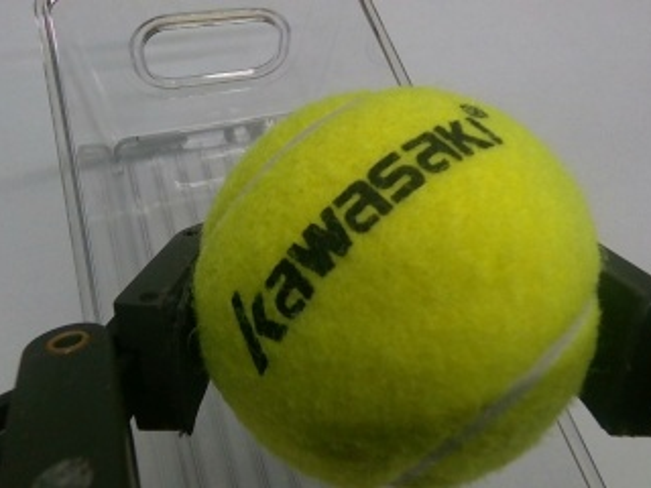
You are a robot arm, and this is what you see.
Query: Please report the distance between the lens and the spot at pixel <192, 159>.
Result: 0.200 m
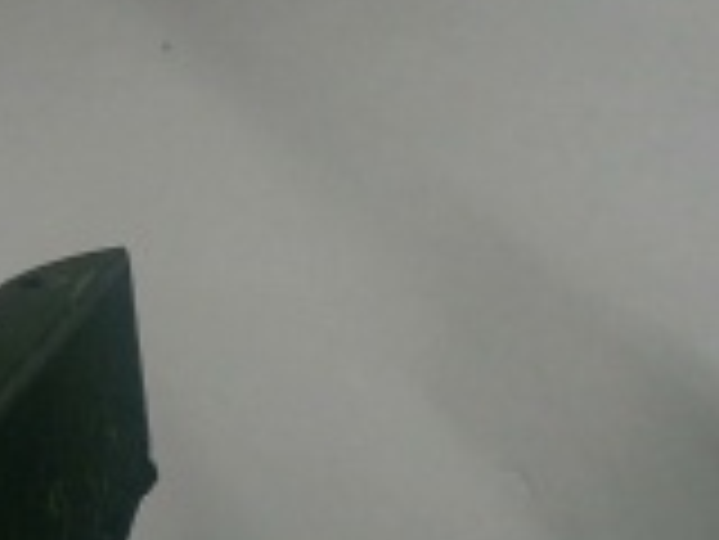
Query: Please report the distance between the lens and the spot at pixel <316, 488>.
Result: 0.144 m
